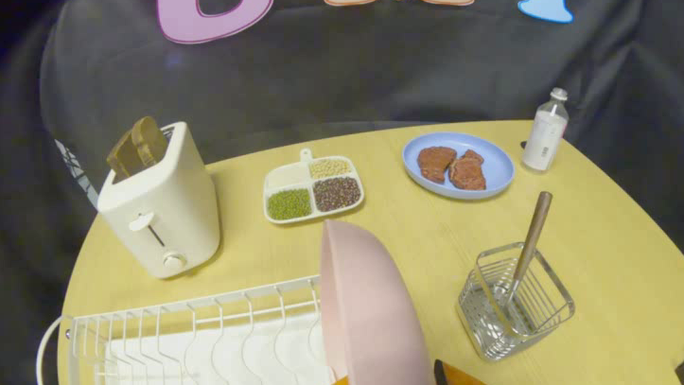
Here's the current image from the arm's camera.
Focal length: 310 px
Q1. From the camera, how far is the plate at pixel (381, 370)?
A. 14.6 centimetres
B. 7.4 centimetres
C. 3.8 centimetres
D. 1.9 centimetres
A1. B.

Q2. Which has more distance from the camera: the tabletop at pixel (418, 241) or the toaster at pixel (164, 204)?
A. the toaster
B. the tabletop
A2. B.

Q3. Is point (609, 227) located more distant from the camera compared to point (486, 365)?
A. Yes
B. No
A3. A.

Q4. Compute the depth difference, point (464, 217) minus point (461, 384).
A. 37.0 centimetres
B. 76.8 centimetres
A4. A.

